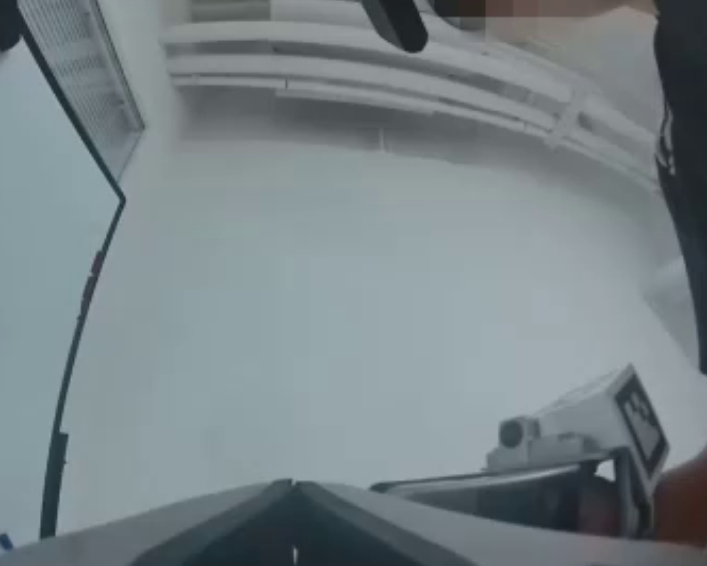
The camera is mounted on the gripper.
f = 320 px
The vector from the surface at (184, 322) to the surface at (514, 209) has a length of 1.81 metres.
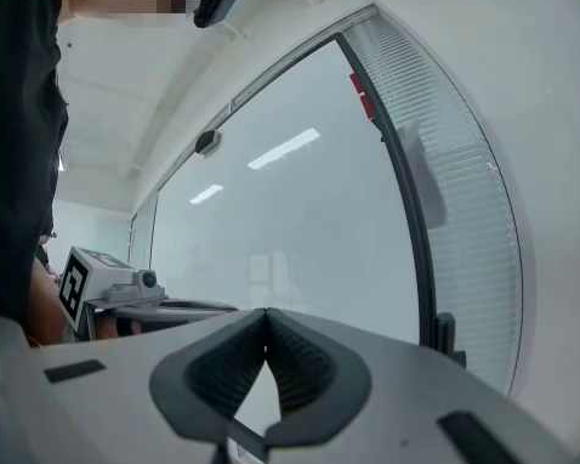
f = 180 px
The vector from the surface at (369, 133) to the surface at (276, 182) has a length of 0.20 metres.
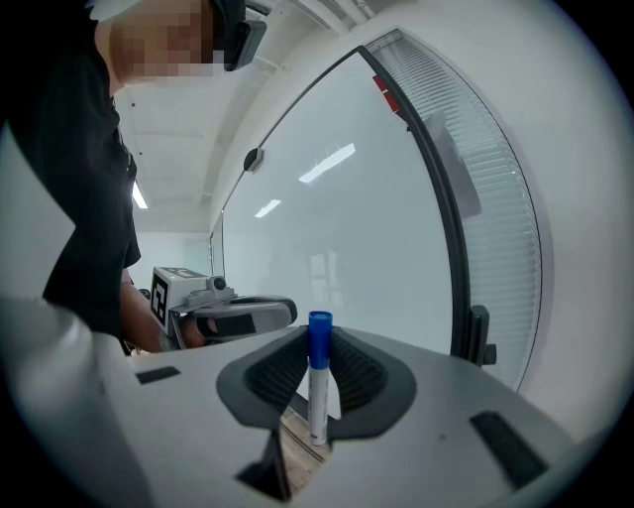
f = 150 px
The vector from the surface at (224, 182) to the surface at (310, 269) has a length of 2.95 metres.
